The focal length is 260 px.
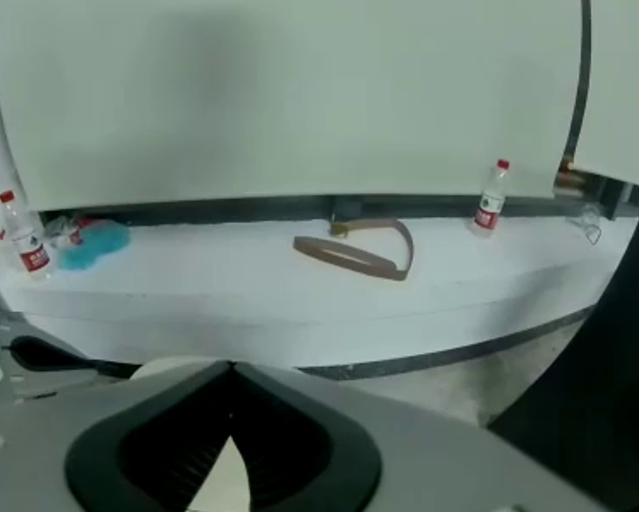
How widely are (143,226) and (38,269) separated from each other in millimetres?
319

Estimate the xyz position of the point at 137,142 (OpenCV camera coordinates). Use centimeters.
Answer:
(-38.5, -25.4, 43.9)

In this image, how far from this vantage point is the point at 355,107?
531 mm

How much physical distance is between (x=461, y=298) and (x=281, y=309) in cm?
44.5

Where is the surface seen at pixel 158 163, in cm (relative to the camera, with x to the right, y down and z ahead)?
(-35.1, -21.1, 47.9)

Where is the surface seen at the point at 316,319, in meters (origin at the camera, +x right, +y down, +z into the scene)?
(-0.005, 0.139, 0.573)

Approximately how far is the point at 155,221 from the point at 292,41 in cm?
59.5

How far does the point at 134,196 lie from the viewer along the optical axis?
50.1 cm

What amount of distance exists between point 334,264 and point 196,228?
39.3cm

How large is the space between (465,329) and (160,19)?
1.068 metres

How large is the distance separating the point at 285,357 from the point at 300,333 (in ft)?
0.335

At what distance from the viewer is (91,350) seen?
512 mm

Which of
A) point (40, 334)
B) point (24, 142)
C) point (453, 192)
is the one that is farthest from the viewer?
point (453, 192)

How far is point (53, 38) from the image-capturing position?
24.3 centimetres

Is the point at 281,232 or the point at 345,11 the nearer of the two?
the point at 345,11

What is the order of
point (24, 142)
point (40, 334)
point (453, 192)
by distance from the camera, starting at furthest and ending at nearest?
point (453, 192)
point (24, 142)
point (40, 334)

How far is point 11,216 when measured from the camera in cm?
30.2

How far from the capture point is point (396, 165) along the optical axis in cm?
63.4

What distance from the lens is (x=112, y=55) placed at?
32.1cm

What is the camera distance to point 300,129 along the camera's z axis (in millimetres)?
529

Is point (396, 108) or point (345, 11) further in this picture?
point (396, 108)

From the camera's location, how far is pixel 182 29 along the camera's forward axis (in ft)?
1.138

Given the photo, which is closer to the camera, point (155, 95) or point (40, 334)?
point (40, 334)
